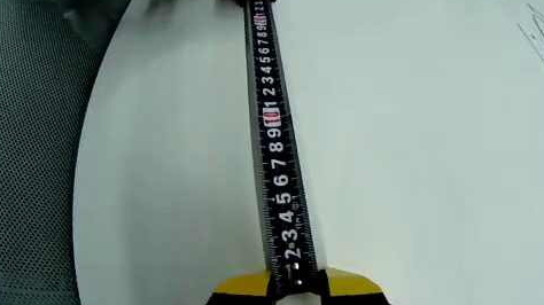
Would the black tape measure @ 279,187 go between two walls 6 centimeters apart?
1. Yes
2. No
1. Yes
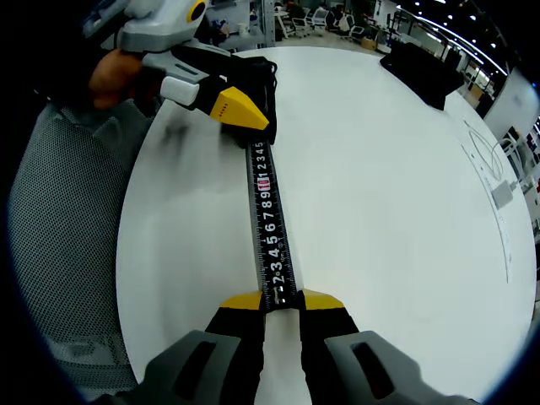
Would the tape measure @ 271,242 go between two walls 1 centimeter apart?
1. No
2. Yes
1. No
